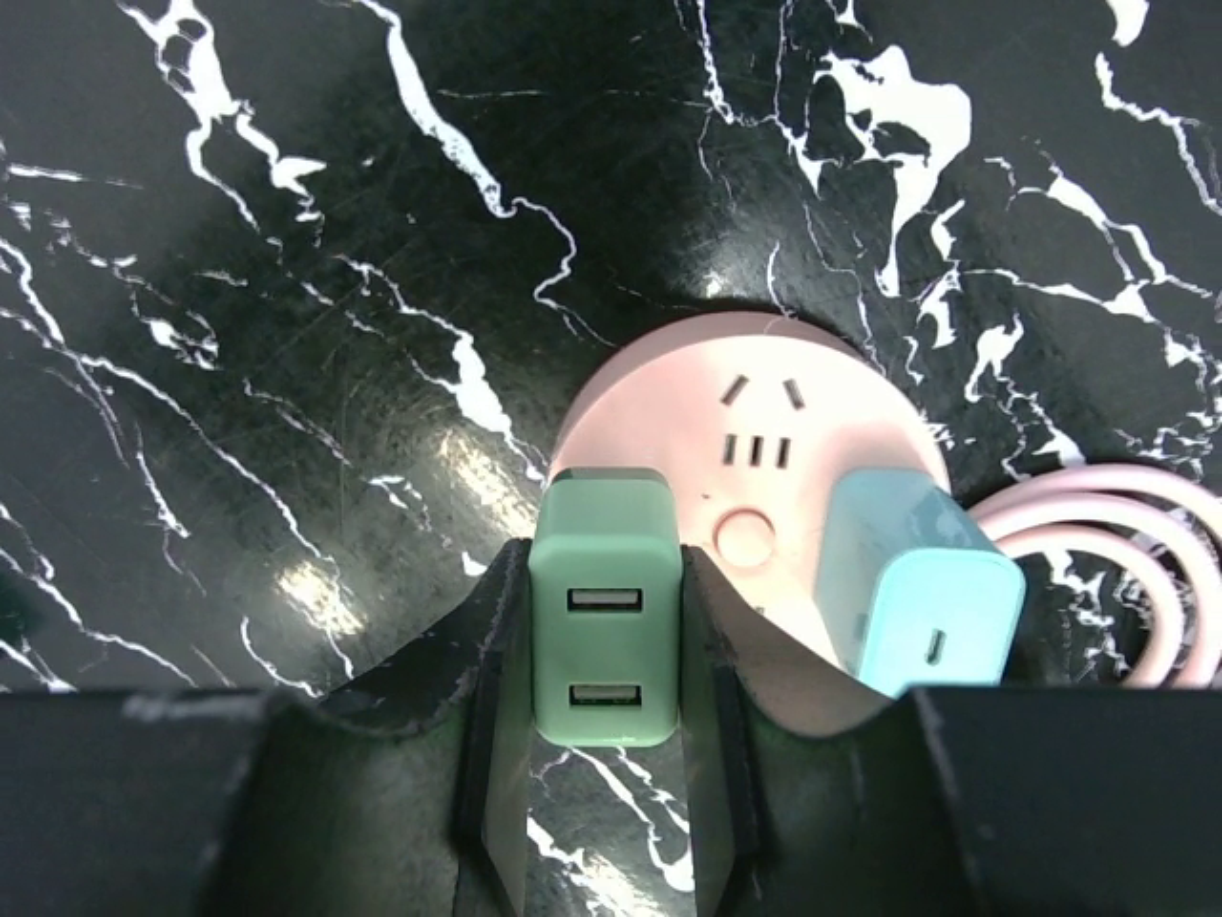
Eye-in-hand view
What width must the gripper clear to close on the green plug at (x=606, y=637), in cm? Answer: About 2.1 cm.
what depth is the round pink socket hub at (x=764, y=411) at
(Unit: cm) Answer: Roughly 17.3 cm.
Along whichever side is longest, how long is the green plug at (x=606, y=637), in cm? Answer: Around 4.9 cm long.
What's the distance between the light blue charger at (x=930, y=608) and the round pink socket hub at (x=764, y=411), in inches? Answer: Close to 2.2 in.
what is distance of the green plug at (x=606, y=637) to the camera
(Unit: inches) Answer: The green plug at (x=606, y=637) sits about 4.8 in away.
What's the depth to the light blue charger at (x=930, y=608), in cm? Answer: It's about 14.1 cm away.
